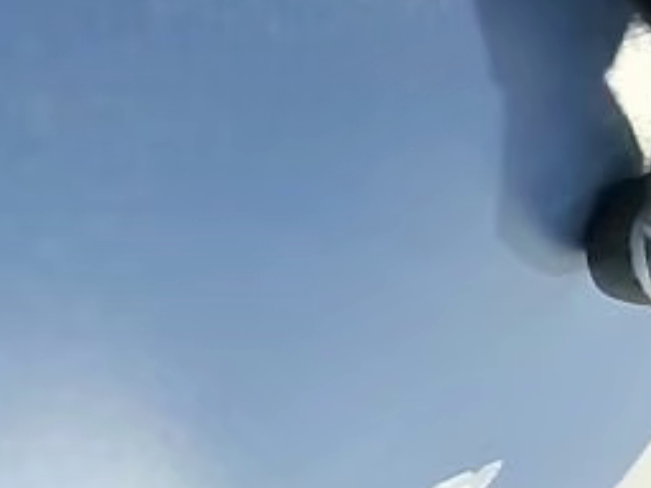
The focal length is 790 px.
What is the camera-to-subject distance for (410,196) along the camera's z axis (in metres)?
0.089

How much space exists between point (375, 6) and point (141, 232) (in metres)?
0.030

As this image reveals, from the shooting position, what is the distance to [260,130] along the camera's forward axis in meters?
0.074

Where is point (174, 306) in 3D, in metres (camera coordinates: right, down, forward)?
(-0.015, 0.006, 0.080)

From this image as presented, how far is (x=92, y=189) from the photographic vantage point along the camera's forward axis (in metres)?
0.068

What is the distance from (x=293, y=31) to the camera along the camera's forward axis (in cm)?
6.9

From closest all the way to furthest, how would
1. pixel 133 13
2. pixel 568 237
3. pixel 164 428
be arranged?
pixel 133 13, pixel 164 428, pixel 568 237

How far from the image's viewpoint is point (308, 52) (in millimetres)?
71

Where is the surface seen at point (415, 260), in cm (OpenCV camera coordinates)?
(1.1, 0.2, 9.6)

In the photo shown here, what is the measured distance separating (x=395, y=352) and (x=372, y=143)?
3.3 centimetres

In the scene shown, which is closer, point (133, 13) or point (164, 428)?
point (133, 13)

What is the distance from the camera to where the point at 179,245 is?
7.6 cm

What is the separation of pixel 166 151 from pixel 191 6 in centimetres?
1.3

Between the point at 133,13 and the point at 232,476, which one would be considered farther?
the point at 232,476

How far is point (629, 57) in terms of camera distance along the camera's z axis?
91 millimetres

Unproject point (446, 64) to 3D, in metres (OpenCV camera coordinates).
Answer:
(0.012, -0.018, 0.079)

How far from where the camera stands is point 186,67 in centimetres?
6.7

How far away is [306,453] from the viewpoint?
0.105 m

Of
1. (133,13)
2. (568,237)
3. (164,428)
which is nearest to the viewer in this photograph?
(133,13)
